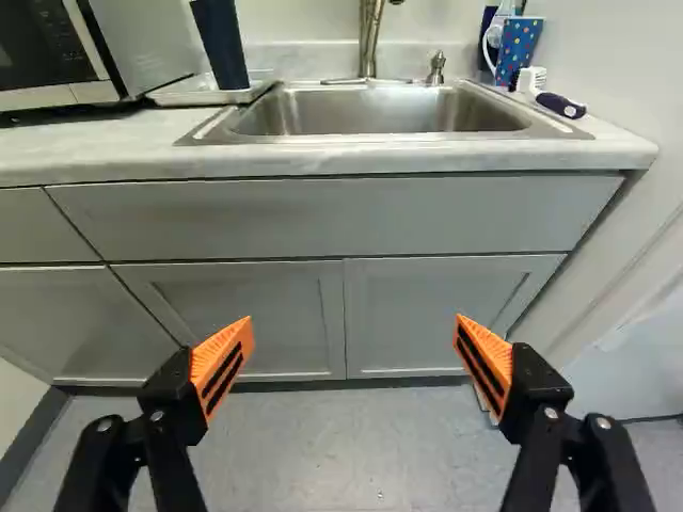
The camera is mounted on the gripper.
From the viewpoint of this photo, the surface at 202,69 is 66.0 centimetres away.
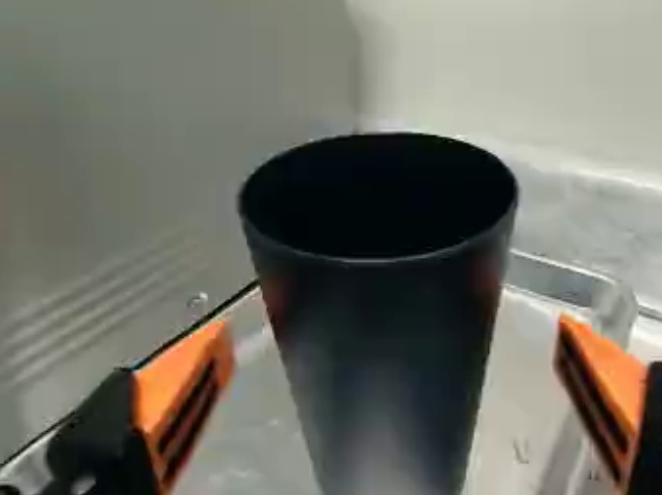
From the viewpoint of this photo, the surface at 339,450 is 16.8 centimetres away.
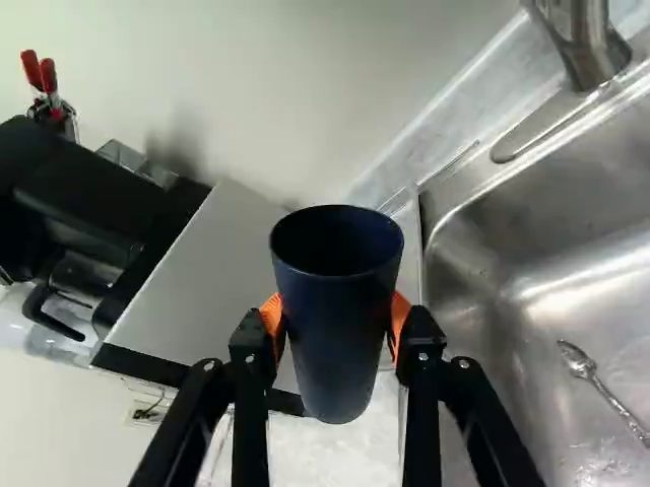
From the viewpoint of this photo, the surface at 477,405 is 10.0 centimetres away.
